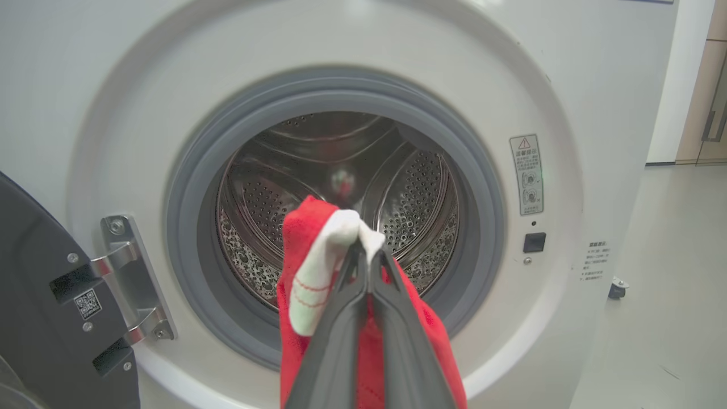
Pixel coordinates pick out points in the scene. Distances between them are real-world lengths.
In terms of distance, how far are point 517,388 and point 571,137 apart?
29.5 cm

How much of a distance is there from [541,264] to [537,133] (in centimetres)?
13.3

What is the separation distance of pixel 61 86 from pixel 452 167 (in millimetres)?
318

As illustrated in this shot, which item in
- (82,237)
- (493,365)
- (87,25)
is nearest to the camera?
(87,25)

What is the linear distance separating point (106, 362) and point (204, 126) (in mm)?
216

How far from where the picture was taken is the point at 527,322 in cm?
30.3

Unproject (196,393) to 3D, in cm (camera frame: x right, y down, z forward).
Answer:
(-18.8, 19.7, 29.7)

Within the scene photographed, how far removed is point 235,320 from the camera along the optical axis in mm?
287

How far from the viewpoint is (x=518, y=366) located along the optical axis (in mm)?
311

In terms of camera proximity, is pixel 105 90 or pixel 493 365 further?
pixel 493 365

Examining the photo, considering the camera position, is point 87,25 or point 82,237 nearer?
point 87,25

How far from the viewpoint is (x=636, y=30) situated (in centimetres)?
20.2

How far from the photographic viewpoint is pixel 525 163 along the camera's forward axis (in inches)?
9.45

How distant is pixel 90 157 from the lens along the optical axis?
209 millimetres

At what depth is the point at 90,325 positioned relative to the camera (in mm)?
202

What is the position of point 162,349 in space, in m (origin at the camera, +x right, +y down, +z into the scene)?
(-0.215, 0.140, 0.284)

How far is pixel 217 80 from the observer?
7.91 inches

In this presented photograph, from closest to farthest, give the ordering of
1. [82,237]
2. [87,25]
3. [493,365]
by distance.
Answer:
[87,25], [82,237], [493,365]

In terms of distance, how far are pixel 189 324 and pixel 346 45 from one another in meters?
0.307

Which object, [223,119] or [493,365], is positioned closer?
[223,119]

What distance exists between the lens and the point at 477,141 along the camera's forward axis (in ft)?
0.805

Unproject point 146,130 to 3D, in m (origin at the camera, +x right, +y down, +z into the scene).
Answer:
(-0.171, -0.067, 0.209)

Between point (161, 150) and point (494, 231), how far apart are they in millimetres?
298
